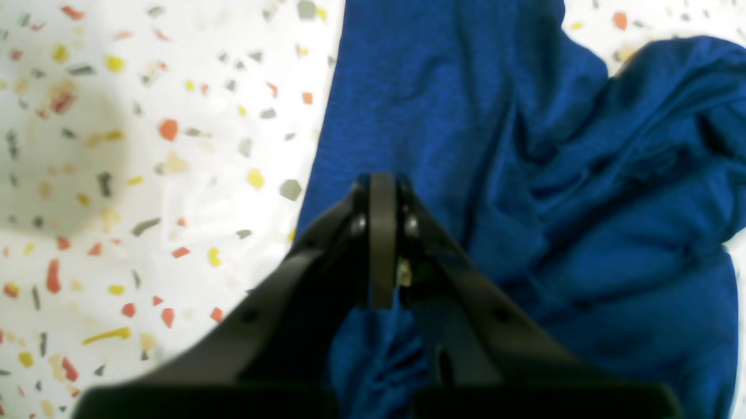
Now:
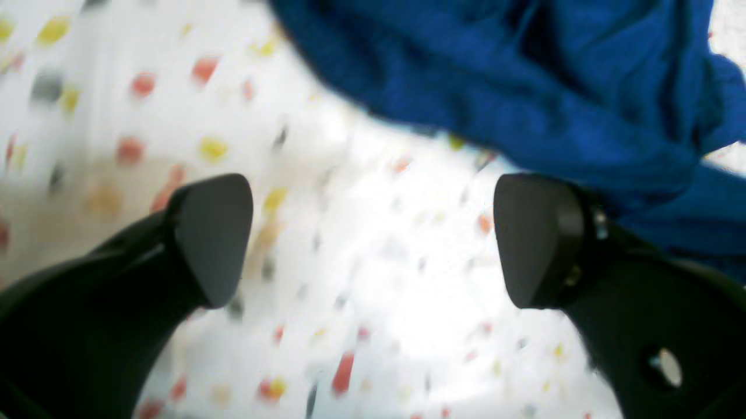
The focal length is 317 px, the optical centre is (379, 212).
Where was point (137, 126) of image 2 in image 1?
out of view
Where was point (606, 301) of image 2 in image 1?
on the gripper
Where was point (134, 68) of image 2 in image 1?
out of view
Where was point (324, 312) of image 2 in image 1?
out of view
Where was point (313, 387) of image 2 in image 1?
out of view
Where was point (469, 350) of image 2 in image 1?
out of view
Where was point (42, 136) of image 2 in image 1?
out of view
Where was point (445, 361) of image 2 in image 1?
out of view
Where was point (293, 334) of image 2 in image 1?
out of view
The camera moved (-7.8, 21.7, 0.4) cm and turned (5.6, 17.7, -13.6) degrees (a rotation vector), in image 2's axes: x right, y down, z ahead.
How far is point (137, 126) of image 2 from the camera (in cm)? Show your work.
In image 1: out of view, so can't triangulate
Estimated depth ≈ 13.0 cm
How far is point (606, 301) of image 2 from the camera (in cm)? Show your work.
In image 1: it moves with the camera, so can't triangulate
Estimated depth ≈ 6.3 cm
